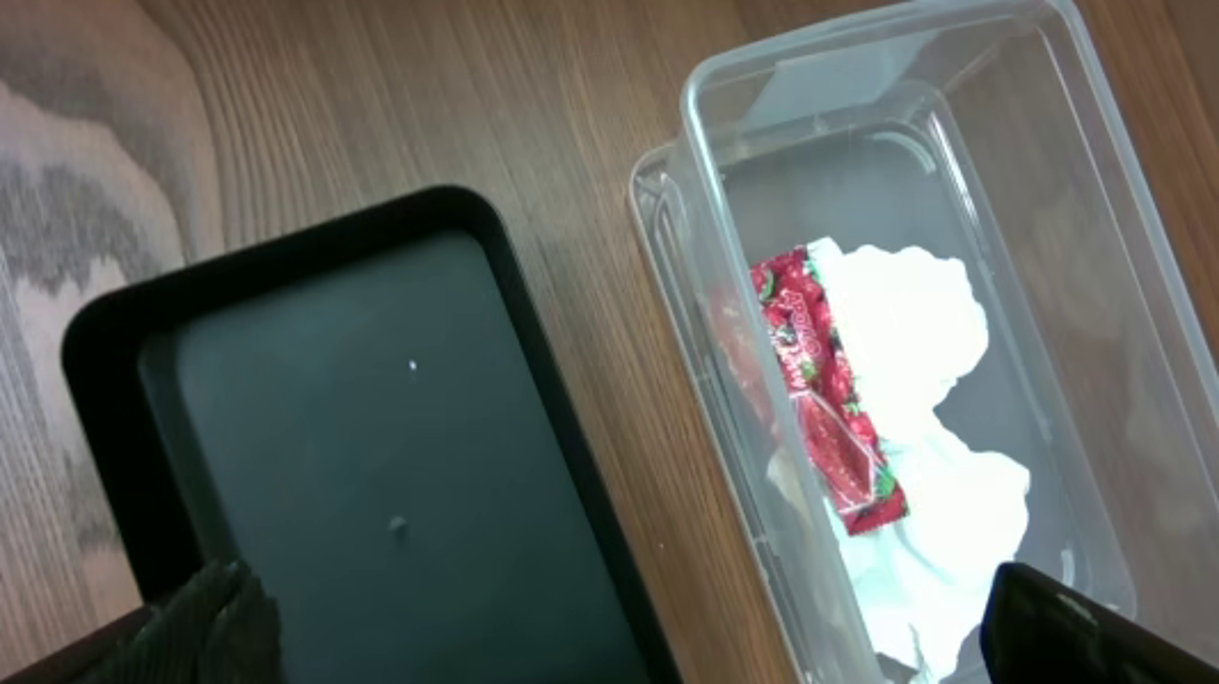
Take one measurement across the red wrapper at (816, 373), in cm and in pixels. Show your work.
Actual size ≈ 13.5 cm
Endpoints: (772, 260), (876, 526)
Size in the image = √((876 − 772)² + (526 − 260)²) = 286 px
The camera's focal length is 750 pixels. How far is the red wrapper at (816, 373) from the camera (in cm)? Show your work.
Distance from the camera = focal length × actual size / size in the image = 750 × 13.5 / 286 = 35.4 cm
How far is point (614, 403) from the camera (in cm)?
37.1
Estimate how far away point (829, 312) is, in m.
0.361
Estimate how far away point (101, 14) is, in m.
0.356
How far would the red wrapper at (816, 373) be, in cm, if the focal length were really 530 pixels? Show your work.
Distance from the camera = focal length × actual size / size in the image = 530 × 13.5 / 286 = 25.0 cm
